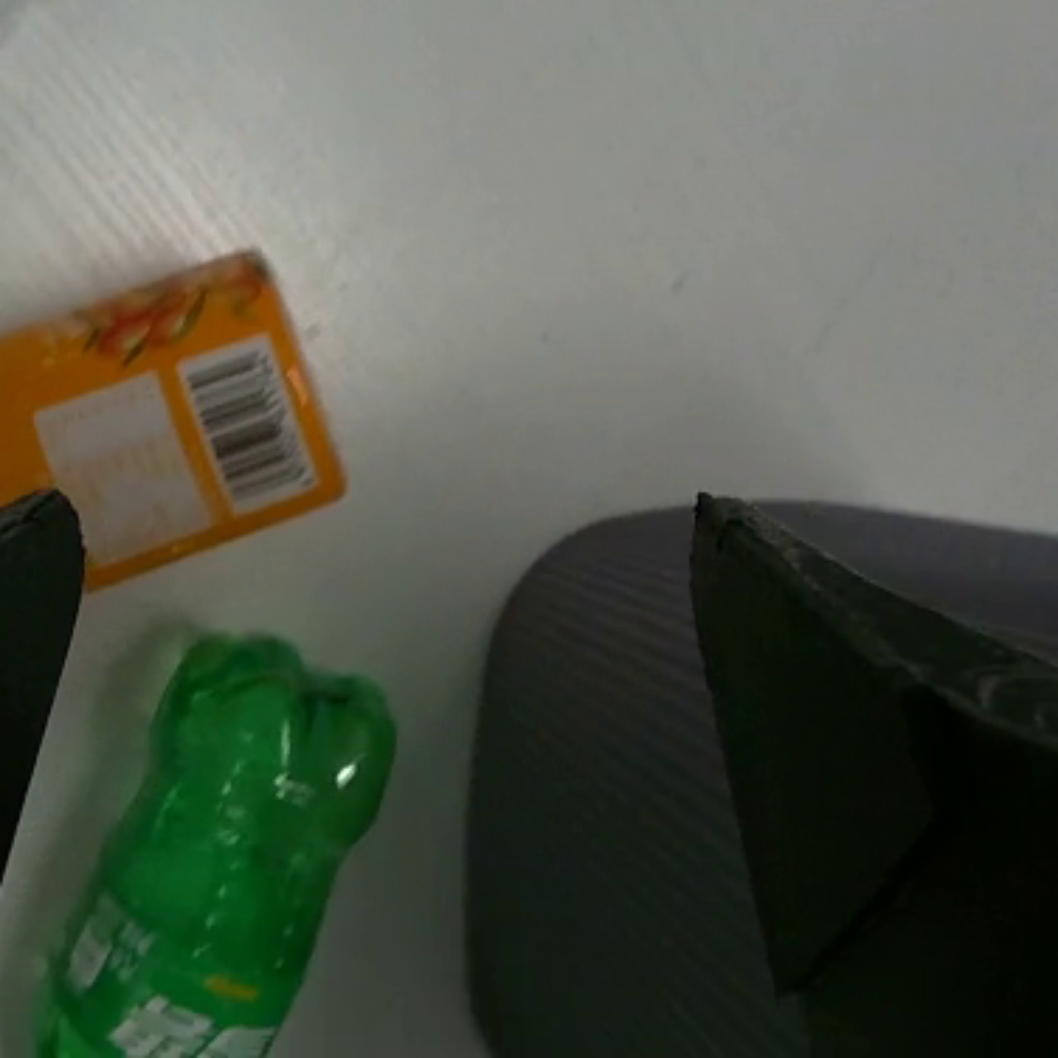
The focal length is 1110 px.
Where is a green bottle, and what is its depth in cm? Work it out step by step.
Position in the image: (181, 958)
Opposite edges: (116, 830), (321, 916)
Apparent size = √((321 - 116)² + (916 - 830)²) = 222 px
Real size ≈ 5.4 cm
Depth = focal length × real size / apparent size = 1110 × 5.4 / 222 = 27.0 cm
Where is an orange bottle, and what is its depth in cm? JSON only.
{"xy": [164, 403], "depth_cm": 22.9}
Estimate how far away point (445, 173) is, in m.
0.324
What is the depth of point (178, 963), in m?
0.249
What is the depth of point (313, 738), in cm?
26.6
